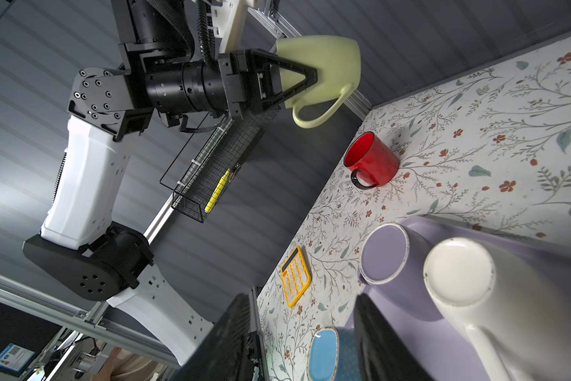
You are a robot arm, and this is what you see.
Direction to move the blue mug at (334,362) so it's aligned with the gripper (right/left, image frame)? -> left
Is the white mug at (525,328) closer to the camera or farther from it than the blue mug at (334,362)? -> closer
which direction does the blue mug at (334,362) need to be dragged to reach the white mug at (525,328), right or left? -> right
